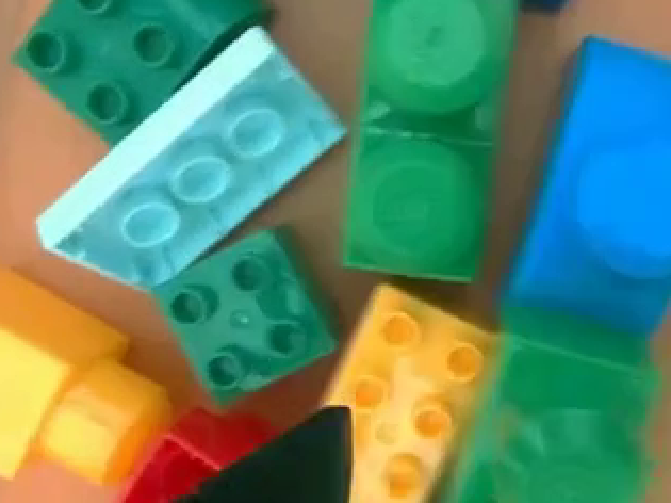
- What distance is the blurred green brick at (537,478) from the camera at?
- Approximately 11.3 cm.
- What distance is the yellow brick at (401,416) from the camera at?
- Approximately 15.5 cm.
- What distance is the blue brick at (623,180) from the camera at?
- Approximately 11.0 cm.
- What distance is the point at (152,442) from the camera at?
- Approximately 16.3 cm.
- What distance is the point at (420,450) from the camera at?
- Approximately 15.5 cm.
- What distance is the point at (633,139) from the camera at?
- Approximately 11.7 cm.
